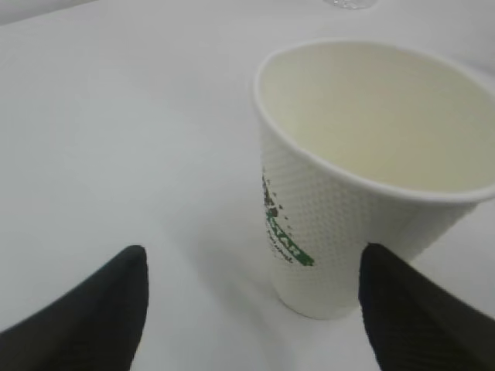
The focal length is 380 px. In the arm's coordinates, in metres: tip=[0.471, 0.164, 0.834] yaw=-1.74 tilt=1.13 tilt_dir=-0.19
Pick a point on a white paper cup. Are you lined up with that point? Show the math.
White paper cup: at (364, 186)
Where the gripper would land if lowered straight down: (246, 362)
Offset right in the picture ≈ 0.030 m
Offset up in the picture ≈ 0.010 m
Picture right, in the arm's axes = (cos(yaw), sin(yaw)) = (cos(-1.74), sin(-1.74)) = (-0.168, -0.986)
Picture up, in the arm's axes = (-sin(yaw), cos(yaw)) = (0.986, -0.168)
Move = offset right · picture right + offset up · picture up = 0.030 · (-0.168, -0.986) + 0.010 · (0.986, -0.168) = (0.005, -0.031) m
Goal = tip + move = (0.471, 0.164) + (0.005, -0.031) = (0.476, 0.133) m
Length of the move = √(0.005² + (-0.031)²) = 0.031 m
Lined up (within 0.02 m)? 0.031 ≥ 0.02, so no
